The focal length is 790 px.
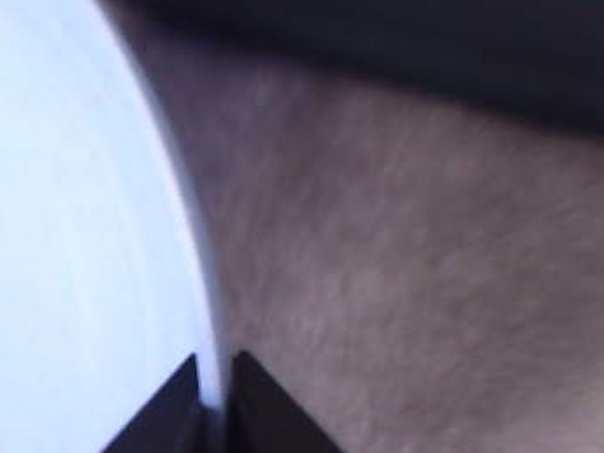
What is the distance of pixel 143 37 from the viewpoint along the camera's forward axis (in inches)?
11.09

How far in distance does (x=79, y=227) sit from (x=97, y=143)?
0.016 m

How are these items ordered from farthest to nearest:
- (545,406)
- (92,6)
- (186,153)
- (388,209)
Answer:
(186,153), (388,209), (545,406), (92,6)

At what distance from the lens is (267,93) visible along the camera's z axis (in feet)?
0.855

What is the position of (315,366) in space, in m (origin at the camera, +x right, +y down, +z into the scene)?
(0.004, 0.042, 0.243)

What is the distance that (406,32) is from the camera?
0.244 m

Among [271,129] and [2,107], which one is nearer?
[2,107]

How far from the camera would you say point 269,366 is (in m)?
0.248

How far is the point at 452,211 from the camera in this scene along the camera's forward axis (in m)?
0.235

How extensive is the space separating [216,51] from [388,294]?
102 mm

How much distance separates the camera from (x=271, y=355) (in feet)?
0.815

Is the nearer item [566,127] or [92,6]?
[92,6]

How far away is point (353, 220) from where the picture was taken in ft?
0.804

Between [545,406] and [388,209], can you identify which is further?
[388,209]

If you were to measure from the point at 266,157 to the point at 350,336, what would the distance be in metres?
0.063

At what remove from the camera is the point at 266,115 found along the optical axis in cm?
26.0

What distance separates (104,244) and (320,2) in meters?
0.149

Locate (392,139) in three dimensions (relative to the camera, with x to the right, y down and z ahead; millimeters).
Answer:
(27, -27, 244)

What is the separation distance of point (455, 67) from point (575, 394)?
9.5 cm

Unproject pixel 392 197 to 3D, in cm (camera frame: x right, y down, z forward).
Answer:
(2.7, -0.9, 24.2)

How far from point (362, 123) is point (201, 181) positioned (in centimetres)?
5.8

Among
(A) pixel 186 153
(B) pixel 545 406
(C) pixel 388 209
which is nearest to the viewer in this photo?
(B) pixel 545 406

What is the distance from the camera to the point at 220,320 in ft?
0.335
